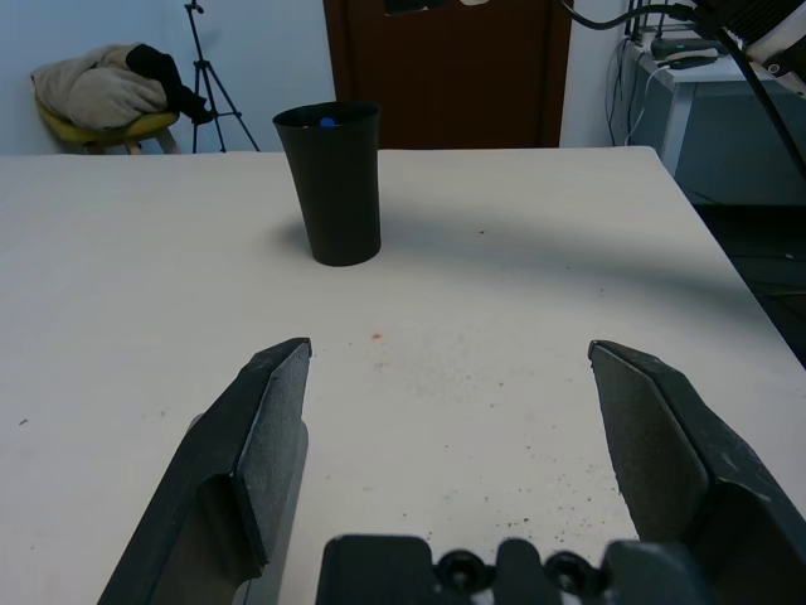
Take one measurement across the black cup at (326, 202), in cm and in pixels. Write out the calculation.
Actual size ≈ 12.8 cm
Endpoints: (326, 103), (326, 264)
Size in pixels = 264 − 103 = 161 px
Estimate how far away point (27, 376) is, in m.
0.31
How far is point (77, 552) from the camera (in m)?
0.21
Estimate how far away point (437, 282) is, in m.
0.36
